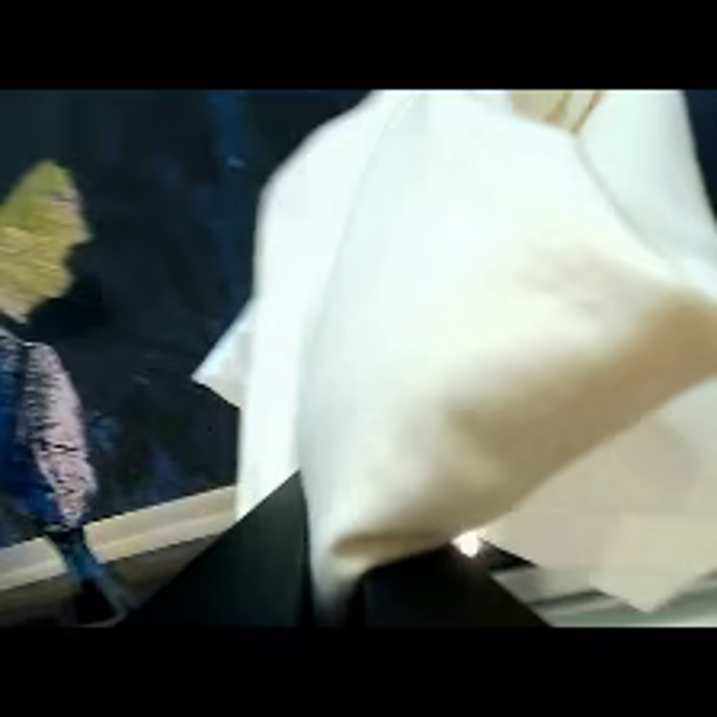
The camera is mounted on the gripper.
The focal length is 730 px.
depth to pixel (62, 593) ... 22.7in
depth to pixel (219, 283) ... 19.1in
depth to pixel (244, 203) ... 18.4in
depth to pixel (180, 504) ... 20.8in
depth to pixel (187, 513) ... 20.8in
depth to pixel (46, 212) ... 19.7in
